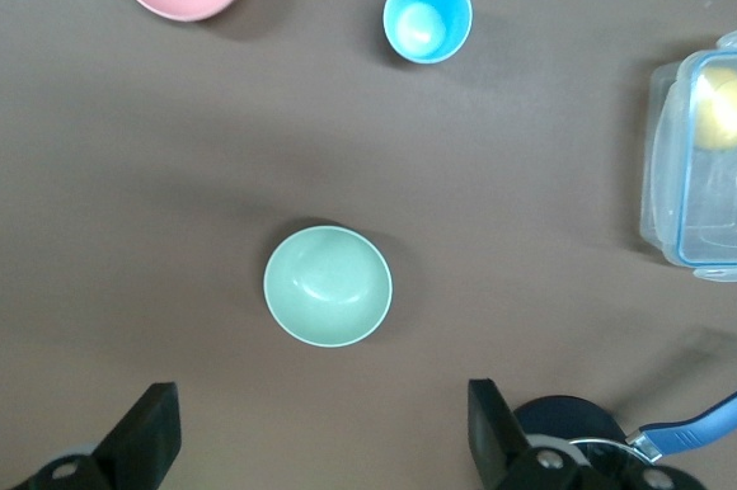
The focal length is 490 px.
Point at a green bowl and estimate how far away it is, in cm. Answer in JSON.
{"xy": [327, 278], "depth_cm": 56.4}
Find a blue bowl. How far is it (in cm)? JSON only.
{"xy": [428, 9], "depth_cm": 49.3}
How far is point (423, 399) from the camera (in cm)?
59.7
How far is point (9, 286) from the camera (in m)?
0.594
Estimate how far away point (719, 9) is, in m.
0.483
